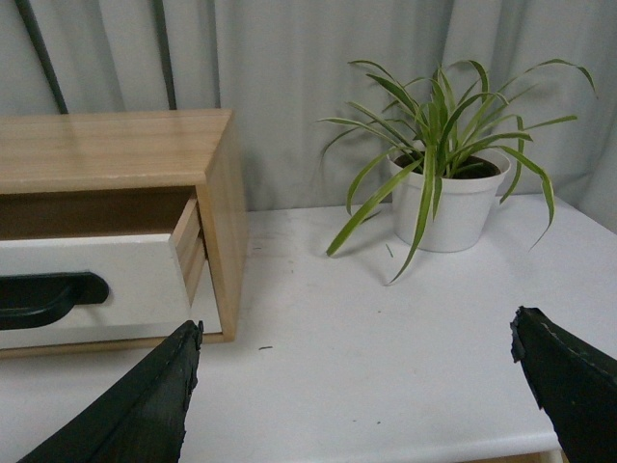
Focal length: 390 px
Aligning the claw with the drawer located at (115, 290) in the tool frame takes 6.1 inches left and 4.4 inches down.
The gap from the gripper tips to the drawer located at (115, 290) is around 9.6 inches.
